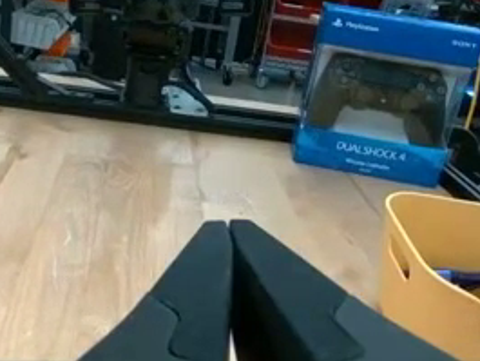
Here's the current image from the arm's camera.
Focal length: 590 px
**Question:** I'm wondering whether the blue game-controller box is less wide than 20 cm.
**Answer:** Yes

**Question:** What's the range from the camera to the blue game-controller box? Give it in centimetres. Round it.
**Answer:** 65 cm

